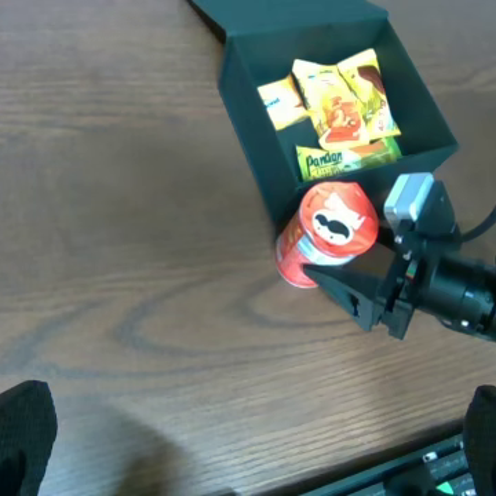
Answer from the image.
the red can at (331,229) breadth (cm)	6
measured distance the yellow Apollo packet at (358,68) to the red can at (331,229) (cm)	26
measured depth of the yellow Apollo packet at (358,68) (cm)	53
